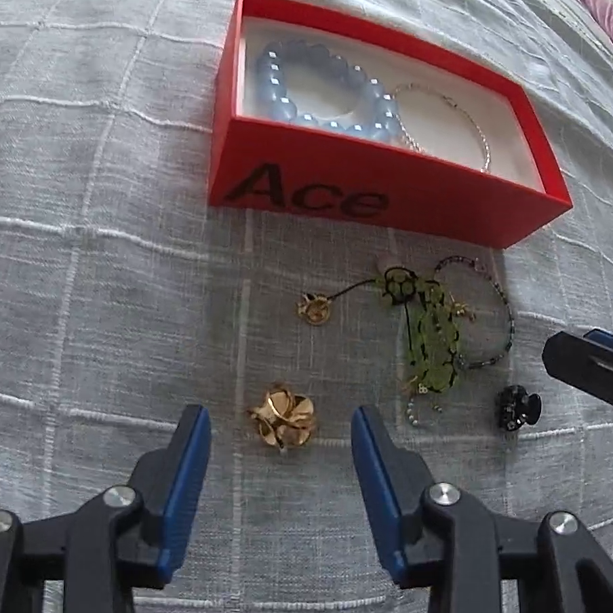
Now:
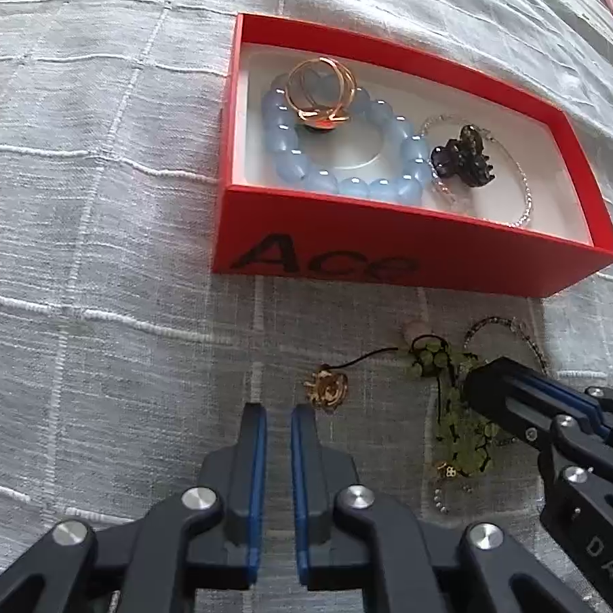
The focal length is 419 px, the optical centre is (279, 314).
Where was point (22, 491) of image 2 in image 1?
[26, 398]
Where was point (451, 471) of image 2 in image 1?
[422, 388]
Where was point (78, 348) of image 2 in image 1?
[89, 262]
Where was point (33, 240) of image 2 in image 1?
[49, 173]
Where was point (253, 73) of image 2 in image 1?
[250, 39]
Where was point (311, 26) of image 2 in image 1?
[300, 4]
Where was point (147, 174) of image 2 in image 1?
[152, 124]
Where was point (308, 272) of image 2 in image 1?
[292, 206]
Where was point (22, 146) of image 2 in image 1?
[39, 97]
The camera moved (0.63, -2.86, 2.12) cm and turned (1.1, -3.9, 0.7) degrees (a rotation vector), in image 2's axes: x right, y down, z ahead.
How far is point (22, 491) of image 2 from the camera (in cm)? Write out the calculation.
Same point in image 1: (26, 398)
Lens distortion: too large to triangulate
Depth by eye: about 11.7 cm
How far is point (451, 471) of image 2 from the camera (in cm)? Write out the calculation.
Same point in image 1: (422, 388)
Lens distortion: too large to triangulate
Depth by eye: about 15.4 cm
